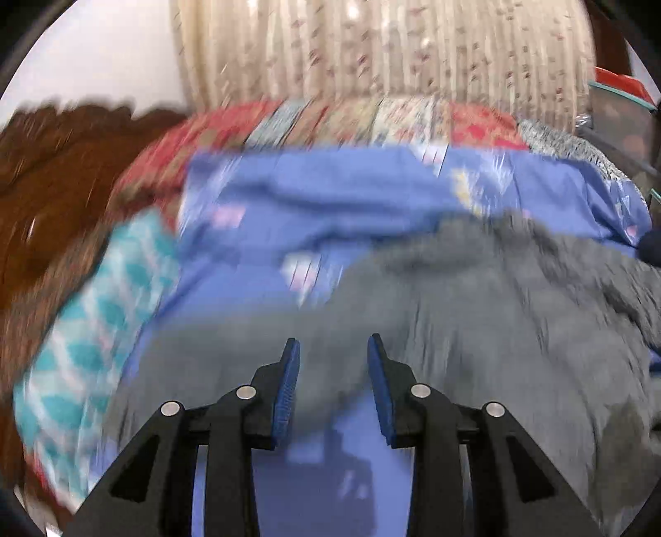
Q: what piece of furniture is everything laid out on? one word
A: bed
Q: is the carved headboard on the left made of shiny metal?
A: no, it looks like brown wood
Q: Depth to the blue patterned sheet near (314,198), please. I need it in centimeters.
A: 44.9 cm.
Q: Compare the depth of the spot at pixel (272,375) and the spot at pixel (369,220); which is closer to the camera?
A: The spot at pixel (272,375) is nearer.
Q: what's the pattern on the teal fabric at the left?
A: it has a teal and white checked pattern.
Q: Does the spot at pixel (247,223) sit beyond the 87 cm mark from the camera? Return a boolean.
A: False
